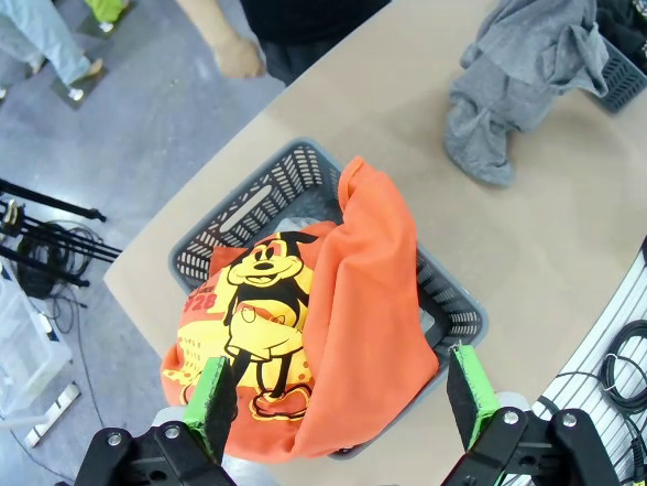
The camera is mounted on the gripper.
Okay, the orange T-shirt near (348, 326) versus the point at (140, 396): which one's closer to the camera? The orange T-shirt near (348, 326), I think.
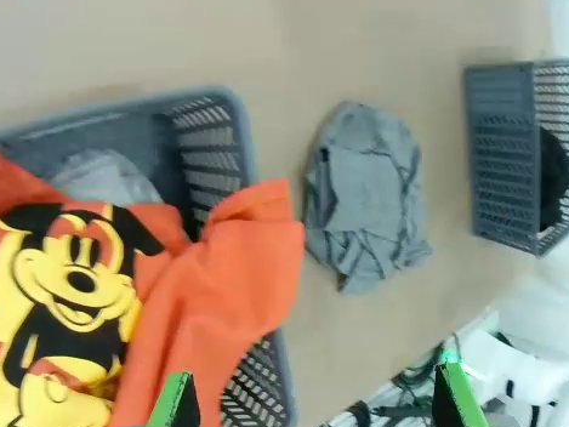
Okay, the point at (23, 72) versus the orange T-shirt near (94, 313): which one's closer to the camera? The orange T-shirt near (94, 313), I think.
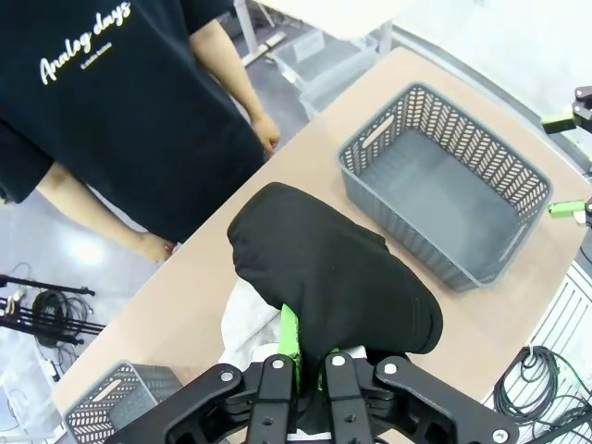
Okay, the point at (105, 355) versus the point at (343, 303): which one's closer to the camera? The point at (343, 303), I think.
